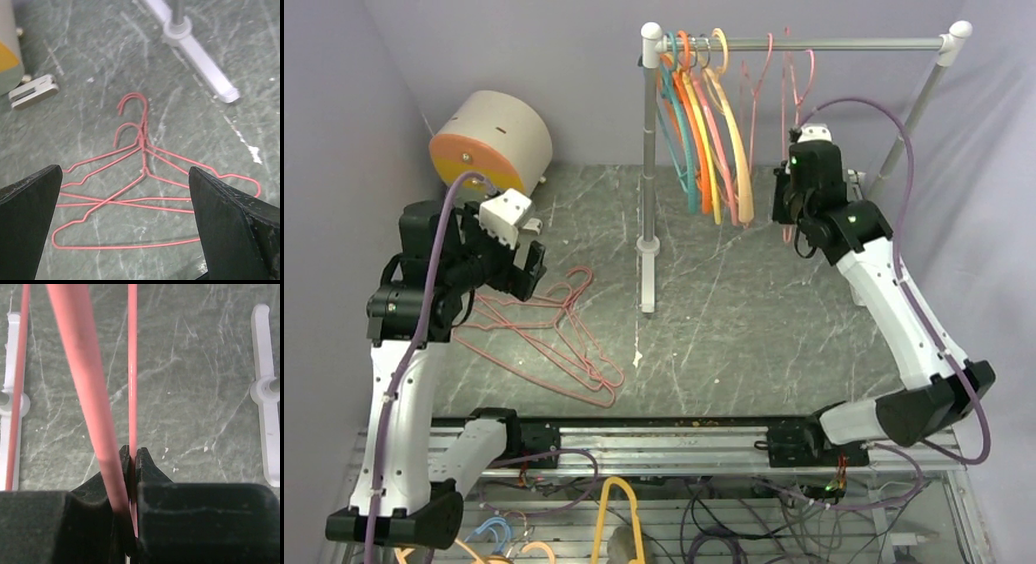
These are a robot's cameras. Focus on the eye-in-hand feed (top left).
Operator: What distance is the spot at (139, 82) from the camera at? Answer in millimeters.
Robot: Roughly 486 millimeters
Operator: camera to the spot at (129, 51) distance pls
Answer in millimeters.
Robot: Roughly 502 millimeters
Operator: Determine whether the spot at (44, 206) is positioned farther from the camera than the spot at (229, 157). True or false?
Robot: False
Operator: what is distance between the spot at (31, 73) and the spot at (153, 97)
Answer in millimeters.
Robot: Roughly 282 millimeters
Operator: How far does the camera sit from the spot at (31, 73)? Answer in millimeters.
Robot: Roughly 518 millimeters
